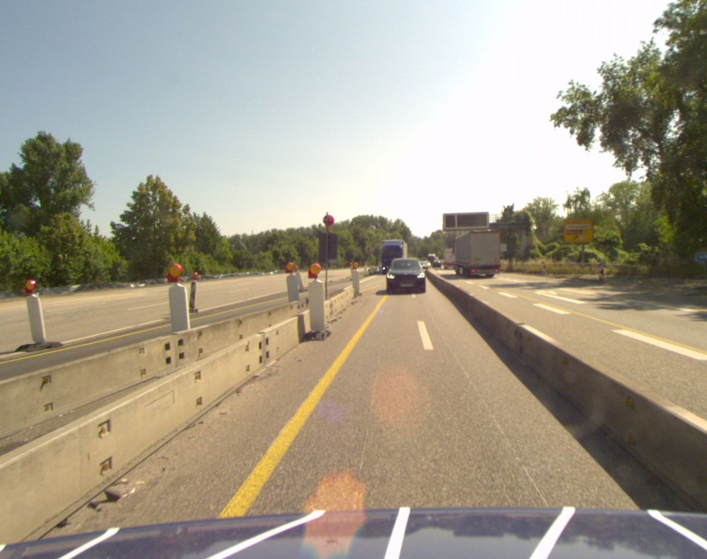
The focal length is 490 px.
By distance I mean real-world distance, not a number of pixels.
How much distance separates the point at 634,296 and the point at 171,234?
163 ft

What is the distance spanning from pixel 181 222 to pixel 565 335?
52.5 meters

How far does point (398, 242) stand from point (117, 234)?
30741 mm

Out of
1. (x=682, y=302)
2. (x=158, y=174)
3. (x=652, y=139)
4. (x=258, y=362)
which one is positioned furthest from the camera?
(x=158, y=174)

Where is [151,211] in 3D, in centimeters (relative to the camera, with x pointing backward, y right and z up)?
(-5778, -2246, 783)

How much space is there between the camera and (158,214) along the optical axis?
5588 centimetres

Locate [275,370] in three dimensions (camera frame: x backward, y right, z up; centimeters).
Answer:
(-771, -116, -140)

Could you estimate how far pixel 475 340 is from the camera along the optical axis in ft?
31.7

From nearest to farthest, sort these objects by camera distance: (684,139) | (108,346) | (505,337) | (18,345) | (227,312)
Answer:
(505,337) → (108,346) → (18,345) → (227,312) → (684,139)

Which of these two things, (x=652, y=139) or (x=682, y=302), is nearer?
(x=682, y=302)

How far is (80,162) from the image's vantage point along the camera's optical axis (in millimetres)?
79731

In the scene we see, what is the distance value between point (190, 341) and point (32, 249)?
3972cm

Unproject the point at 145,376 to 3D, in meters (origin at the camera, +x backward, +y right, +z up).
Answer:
(-6.85, -2.71, -1.28)

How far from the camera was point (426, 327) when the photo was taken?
11772 millimetres

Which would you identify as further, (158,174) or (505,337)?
(158,174)

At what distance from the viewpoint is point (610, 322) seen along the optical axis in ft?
37.0

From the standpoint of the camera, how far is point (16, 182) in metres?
81.7

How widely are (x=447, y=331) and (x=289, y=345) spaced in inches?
157

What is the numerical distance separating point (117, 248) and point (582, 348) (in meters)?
54.8

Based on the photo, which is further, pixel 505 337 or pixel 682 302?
pixel 682 302

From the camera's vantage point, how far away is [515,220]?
5837 centimetres

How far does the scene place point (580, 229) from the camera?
1437 inches

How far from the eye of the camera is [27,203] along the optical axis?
8237 centimetres
